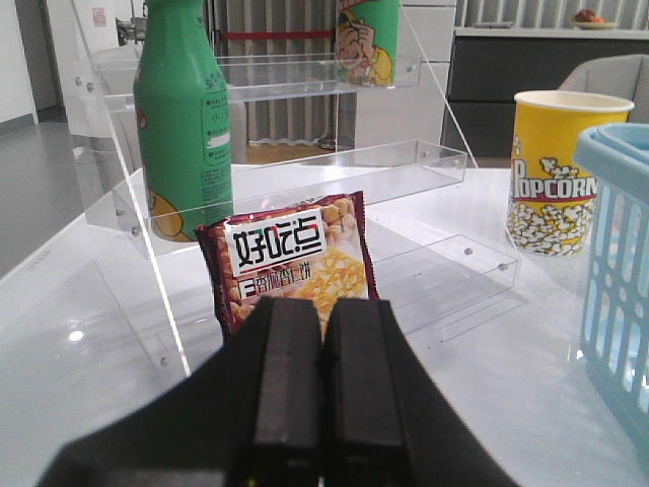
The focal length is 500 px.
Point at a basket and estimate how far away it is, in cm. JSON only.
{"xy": [611, 151], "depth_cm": 30.7}
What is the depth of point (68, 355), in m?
0.411
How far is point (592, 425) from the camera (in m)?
0.344
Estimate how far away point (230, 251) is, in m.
0.344
